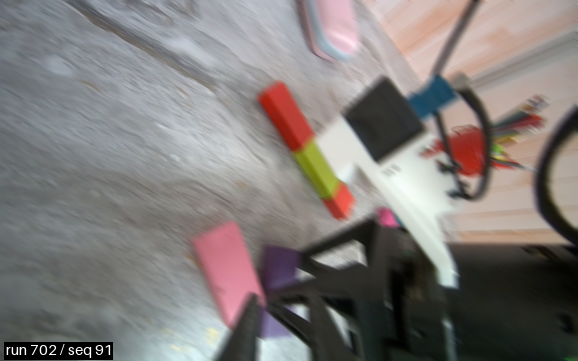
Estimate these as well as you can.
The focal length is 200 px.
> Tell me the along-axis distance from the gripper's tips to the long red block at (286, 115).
13.7cm
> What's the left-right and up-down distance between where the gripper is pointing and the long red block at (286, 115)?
0.3cm to the right; 5.6cm up
